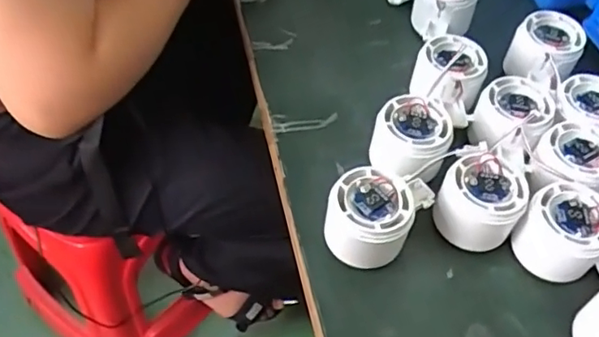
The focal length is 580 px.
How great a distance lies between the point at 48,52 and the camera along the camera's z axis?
423mm

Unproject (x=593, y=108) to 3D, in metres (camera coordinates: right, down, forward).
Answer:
(0.239, -0.049, 0.467)

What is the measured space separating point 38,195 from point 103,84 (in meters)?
0.275

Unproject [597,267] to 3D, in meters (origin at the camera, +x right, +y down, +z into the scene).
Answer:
(0.217, 0.072, 0.419)

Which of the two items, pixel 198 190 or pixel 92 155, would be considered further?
pixel 198 190

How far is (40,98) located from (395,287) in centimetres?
30.6

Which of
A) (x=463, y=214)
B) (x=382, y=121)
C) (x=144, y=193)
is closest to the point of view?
(x=463, y=214)

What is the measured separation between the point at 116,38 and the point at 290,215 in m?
0.214

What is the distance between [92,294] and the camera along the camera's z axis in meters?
0.856

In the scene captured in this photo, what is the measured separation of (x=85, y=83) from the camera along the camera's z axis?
0.435 metres

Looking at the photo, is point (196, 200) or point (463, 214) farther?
point (196, 200)

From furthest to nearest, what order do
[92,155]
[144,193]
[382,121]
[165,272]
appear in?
[165,272] → [144,193] → [92,155] → [382,121]

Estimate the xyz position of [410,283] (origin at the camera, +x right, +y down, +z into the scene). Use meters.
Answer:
(0.081, 0.084, 0.422)

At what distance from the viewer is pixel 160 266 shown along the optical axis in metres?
0.987

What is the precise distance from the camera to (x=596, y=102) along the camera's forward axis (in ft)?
1.557

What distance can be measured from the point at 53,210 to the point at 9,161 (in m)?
0.078

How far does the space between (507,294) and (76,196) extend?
0.468 metres

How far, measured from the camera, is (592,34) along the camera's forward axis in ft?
1.950

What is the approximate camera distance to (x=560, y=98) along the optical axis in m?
0.470

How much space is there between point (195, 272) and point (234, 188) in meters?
0.249

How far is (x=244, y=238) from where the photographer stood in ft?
2.357

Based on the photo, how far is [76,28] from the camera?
42.8 centimetres

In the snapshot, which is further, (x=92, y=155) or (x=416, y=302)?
(x=92, y=155)
